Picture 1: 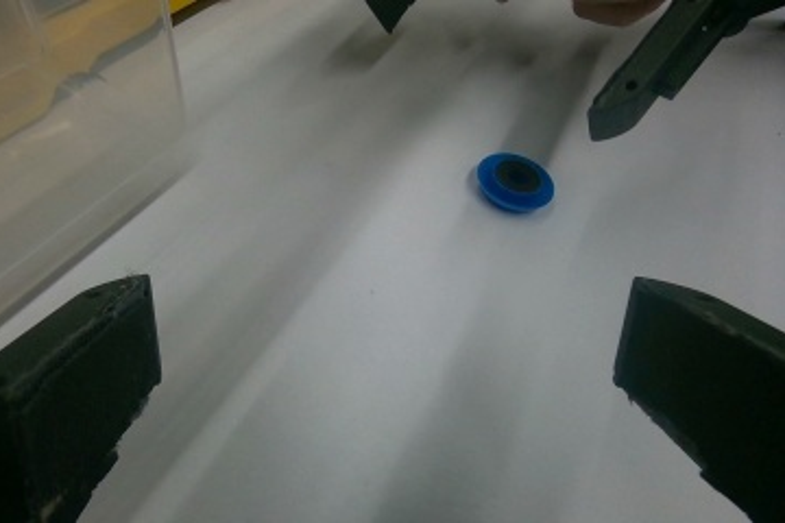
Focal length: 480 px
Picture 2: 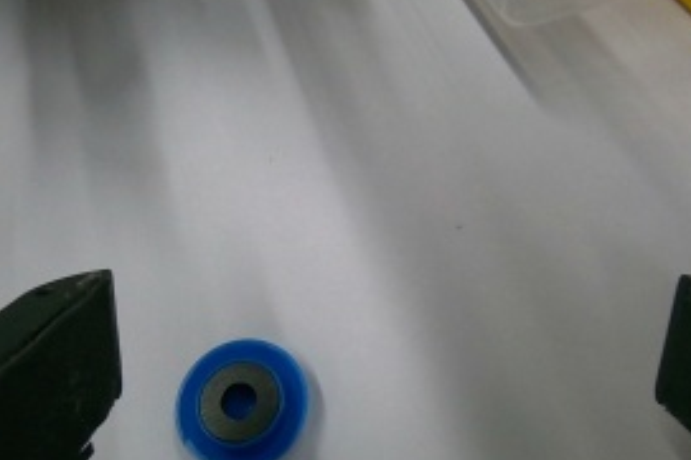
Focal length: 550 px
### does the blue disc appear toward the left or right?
left

